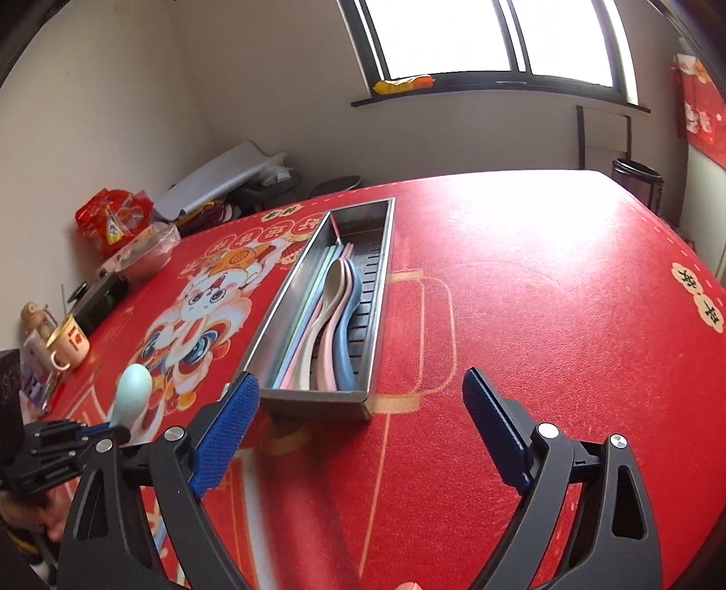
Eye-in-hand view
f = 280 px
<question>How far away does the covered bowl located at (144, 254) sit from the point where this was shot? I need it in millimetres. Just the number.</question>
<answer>492</answer>
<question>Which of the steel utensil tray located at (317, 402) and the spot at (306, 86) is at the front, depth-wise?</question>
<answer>steel utensil tray located at (317, 402)</answer>
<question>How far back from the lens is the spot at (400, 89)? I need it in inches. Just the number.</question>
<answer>35</answer>
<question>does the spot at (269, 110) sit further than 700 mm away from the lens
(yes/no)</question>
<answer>Yes.</answer>
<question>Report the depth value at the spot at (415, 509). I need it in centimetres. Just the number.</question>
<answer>12</answer>
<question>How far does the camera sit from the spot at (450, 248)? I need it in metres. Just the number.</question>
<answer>0.30</answer>
